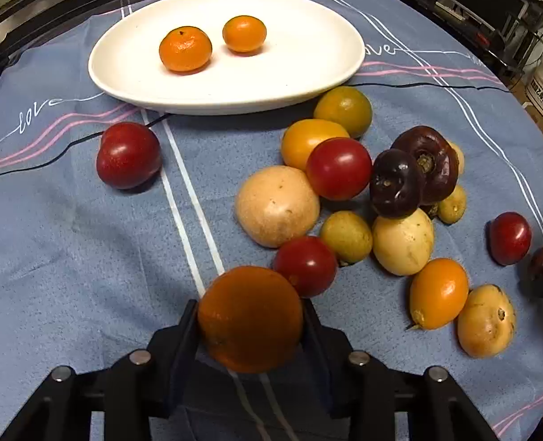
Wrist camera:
(1) Distance from the spot at pixel (x=232, y=408) to the spot at pixel (x=31, y=280), in centimeters?
Solution: Around 14.2 centimetres.
(2) What's the camera's distance to the spot at pixel (x=395, y=263), in centimeters?
Solution: Around 13.0 centimetres.
(3) Estimate how far from the lens the spot at pixel (x=165, y=38) is. Report lengths in centimeters.
Solution: Around 17.8 centimetres.
(4) Does the spot at pixel (x=337, y=155) lie beyond 5 centimetres of the camera? Reply YES or NO.
Solution: YES.
(5) Estimate the camera's range to the spot at pixel (x=47, y=312). Report lengths in centimeters.
Solution: Around 11.3 centimetres.
